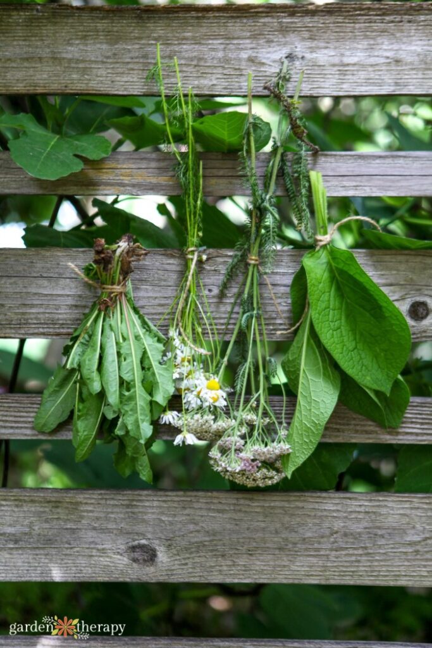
(1) How far away does the hanging herb bundle at (248, 338) sit from the point where this was shot? Measure in inches.
Solution: The camera is 35.0 in from the hanging herb bundle at (248, 338).
(2) How much jaw opening does the comfrey leaf bundle at (342, 342) require? Measure in inches.
Solution: Looks like 4.6 in.
(3) How long is the hanging herb bundle at (248, 338) please? Measure in inches.
Solution: I'd guess 16.3 in.
(4) wondering how long the comfrey leaf bundle at (342, 342) is
Measure in inches.
Solution: I'd put the comfrey leaf bundle at (342, 342) at 11.6 in.
